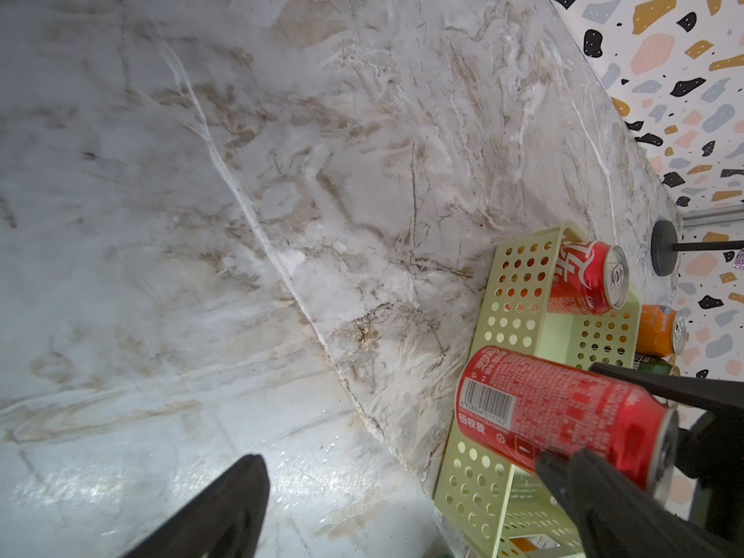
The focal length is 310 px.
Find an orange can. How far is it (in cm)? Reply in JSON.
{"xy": [662, 322], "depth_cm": 39.1}
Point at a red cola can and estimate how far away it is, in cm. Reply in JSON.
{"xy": [532, 405], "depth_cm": 17.0}
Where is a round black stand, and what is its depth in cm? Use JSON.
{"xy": [662, 231], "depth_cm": 64.3}
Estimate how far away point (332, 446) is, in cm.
24.8
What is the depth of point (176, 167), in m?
0.187
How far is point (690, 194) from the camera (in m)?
0.726
